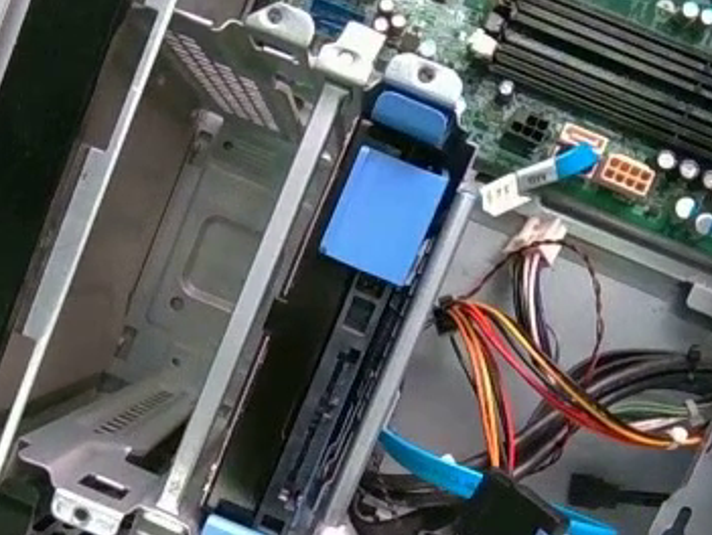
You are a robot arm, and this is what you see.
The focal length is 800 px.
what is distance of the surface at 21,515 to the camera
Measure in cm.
17.3 centimetres

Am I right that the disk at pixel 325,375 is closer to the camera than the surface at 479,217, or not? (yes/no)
Yes

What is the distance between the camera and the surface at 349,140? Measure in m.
0.188 metres

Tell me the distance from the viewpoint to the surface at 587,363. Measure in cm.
29.4 centimetres

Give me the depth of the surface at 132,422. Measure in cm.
25.3 centimetres

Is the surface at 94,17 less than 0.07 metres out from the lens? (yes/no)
No

